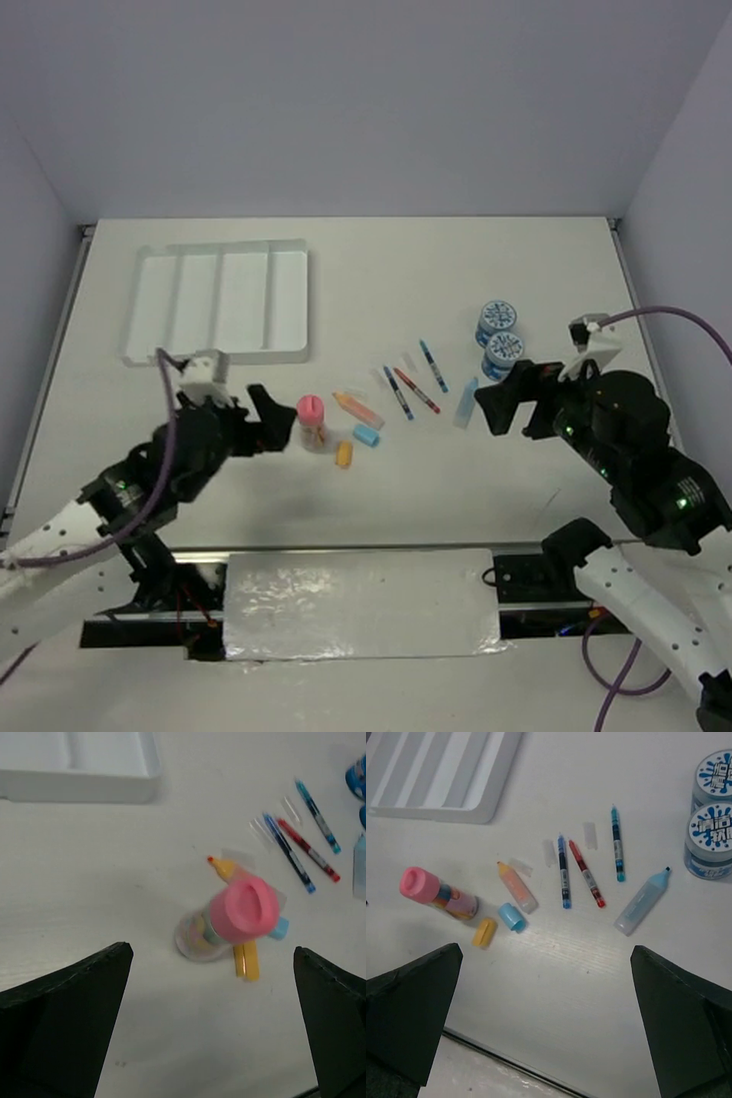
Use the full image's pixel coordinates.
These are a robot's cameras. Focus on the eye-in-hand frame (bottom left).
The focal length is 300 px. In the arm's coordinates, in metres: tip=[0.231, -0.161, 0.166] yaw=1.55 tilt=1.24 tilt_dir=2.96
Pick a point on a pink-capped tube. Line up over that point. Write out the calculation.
Pink-capped tube: pixel (238, 915)
Where the gripper would land: (144, 982)
Gap right in the picture ≈ 0.029 m
Gap up in the picture ≈ 0.032 m
Picture right, in the arm's axes = (cos(yaw), sin(yaw)) = (cos(1.55), sin(1.55)) = (0.021, 1.000)
Picture up, in the arm's axes = (-sin(yaw), cos(yaw)) = (-1.000, 0.021)
Move = gap right × picture right + gap up × picture up = 0.029 × (0.021, 1.000) + 0.032 × (-1.000, 0.021) = (-0.031, 0.030) m
Target = tip + move = (0.231, -0.161) + (-0.031, 0.030) = (0.200, -0.131) m
Distance to move = √((-0.031)² + 0.030²) = 0.043 m
Lined up already (within 0.02 m)? 0.043 ≥ 0.02, so no
